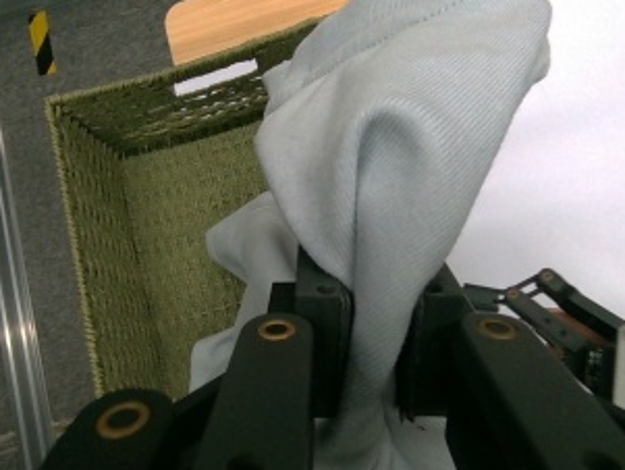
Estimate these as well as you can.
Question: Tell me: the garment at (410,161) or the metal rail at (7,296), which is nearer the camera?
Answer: the garment

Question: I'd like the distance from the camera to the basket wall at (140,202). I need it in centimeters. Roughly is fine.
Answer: 45cm

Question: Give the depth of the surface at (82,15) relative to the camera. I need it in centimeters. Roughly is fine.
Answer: 122cm

